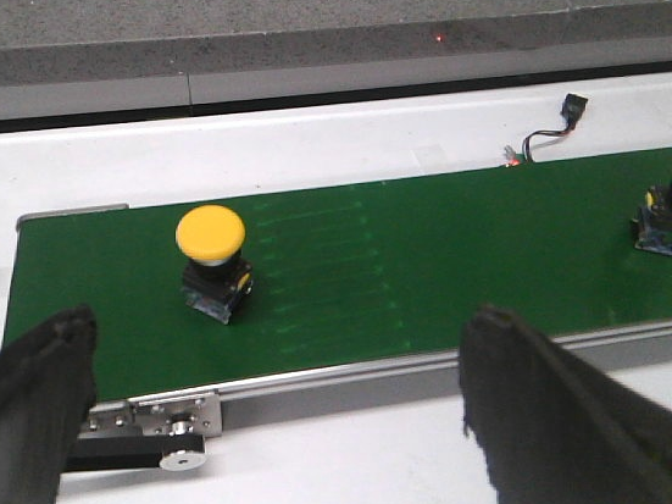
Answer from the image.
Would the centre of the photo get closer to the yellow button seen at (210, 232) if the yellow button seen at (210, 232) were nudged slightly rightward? yes
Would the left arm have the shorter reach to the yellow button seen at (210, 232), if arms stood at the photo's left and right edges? yes
